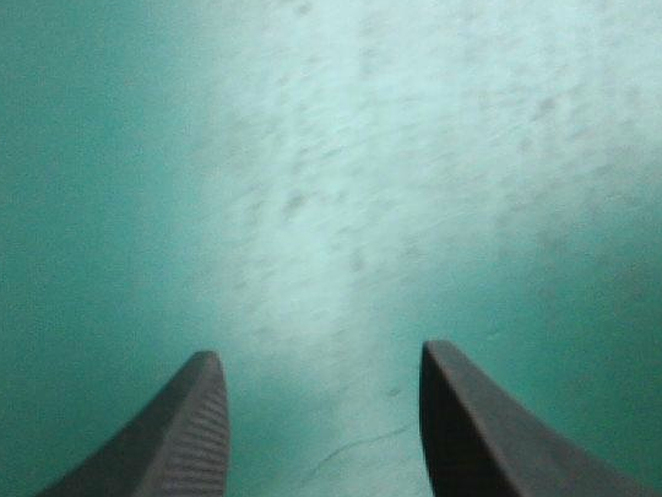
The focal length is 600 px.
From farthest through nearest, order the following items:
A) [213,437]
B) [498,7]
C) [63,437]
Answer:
[498,7], [63,437], [213,437]

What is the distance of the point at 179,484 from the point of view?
0.282ft

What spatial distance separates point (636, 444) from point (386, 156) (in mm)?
144

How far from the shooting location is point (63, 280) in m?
0.21

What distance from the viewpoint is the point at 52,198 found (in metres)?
0.21

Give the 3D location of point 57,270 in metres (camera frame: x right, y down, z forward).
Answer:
(-0.096, 0.008, 0.211)

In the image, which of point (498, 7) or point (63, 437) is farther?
point (498, 7)

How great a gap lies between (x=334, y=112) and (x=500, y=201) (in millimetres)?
75

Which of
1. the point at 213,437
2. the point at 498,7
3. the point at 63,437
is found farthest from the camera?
the point at 498,7

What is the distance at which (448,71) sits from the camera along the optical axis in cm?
24.9

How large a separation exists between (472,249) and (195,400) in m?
0.16

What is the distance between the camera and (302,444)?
0.21 metres

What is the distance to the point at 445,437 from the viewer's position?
10.2 centimetres

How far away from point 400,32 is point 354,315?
0.387 ft

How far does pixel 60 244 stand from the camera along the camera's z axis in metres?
0.21

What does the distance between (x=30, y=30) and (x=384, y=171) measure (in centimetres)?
14.4

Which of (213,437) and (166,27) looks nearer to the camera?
(213,437)

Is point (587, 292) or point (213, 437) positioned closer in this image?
point (213, 437)

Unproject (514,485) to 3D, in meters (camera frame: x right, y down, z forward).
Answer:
(0.021, 0.027, 0.071)

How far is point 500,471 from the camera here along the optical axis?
0.07m

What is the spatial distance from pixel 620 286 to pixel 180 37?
0.20 metres

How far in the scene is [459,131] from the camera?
246 millimetres

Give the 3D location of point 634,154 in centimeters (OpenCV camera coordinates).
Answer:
(12.6, -3.9, 25.7)
